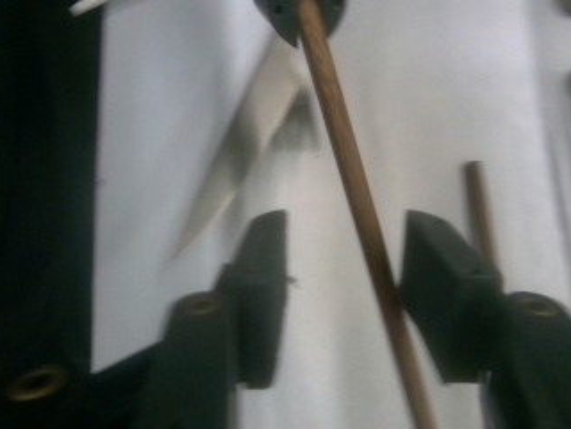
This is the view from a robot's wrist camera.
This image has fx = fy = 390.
Input: What's the range from the camera to the chopstick @ (x=352, y=179)?
Output: Approx. 0.087 m.
Input: If I'm looking through this camera, how far away is point (x=54, y=279)?
Output: Approx. 0.178 m.
Input: In this image, which is closer: point (x=91, y=306) or point (x=413, y=111)?
Output: Point (x=91, y=306).
Input: Judging from the image, how far is the chopstick @ (x=352, y=179) from point (x=131, y=83)?
Output: Approx. 0.142 m.
Input: Measure the straight-line distance from point (x=66, y=18) to point (x=520, y=254).
Output: Approx. 0.256 m.
Input: i need the depth for point (x=66, y=18)
Output: Approx. 0.189 m.
Input: Depth of point (x=116, y=329) from the viewer?
Output: Approx. 0.167 m.
Input: How far from the camera would you say point (x=520, y=254) is?
Output: Approx. 0.199 m.
